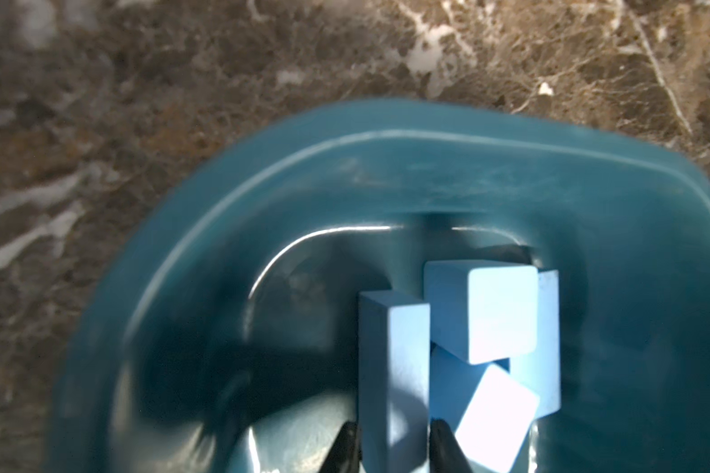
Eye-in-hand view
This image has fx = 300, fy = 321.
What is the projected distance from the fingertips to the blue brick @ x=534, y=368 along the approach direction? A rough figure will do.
Approx. 3 cm.
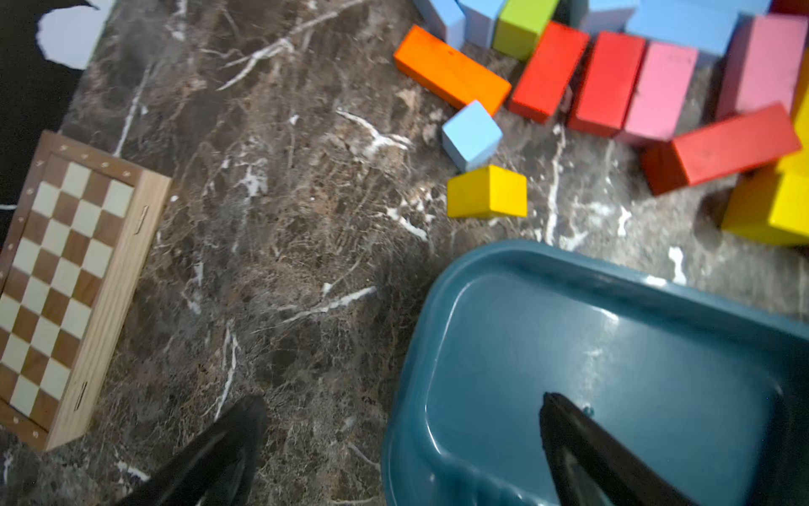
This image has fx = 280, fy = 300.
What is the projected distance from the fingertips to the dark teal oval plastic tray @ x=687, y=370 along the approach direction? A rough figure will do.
Approx. 7 cm.
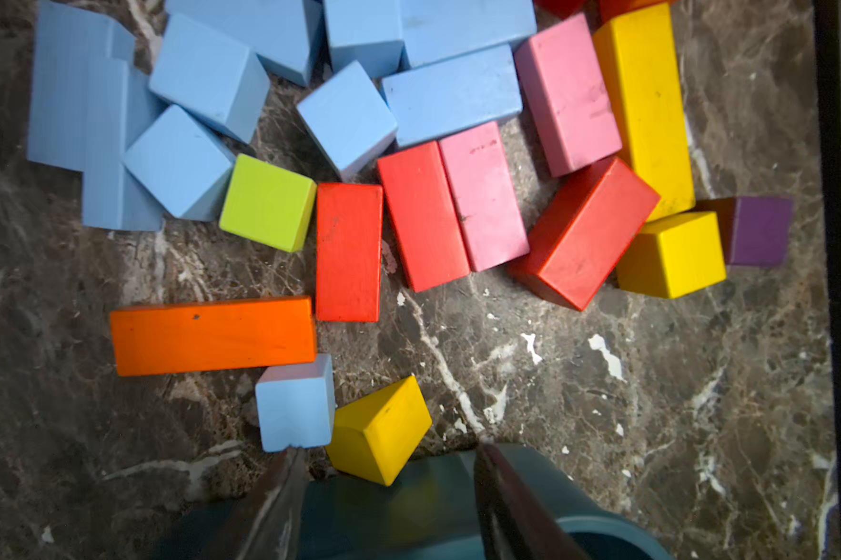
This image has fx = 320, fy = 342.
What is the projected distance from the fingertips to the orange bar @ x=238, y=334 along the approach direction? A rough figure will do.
Approx. 6 cm.
